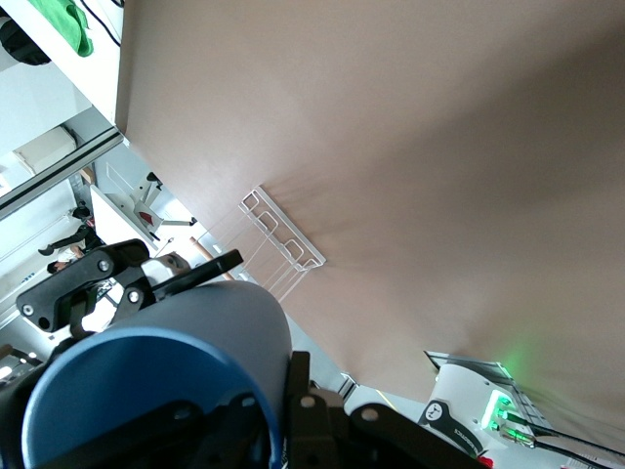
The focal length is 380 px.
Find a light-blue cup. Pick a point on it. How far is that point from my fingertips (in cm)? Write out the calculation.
Where the fingertips would meet: at (290, 373), depth ~ 16.4 cm
Light-blue cup: at (211, 344), depth ~ 10.6 cm
Ahead = object depth - fingertip depth = 10.6 - 16.4 = -5.8 cm
Right of the fingertips ~ -1.8 cm
Down from the fingertips ~ -2.9 cm
Total distance = sqrt(ahead**2 + right**2 + down**2) = sqrt((-5.8)**2 + (-1.8)**2 + (-2.9)**2) = 6.7 cm
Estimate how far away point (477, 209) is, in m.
0.485
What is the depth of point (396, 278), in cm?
71.7
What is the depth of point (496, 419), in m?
0.730
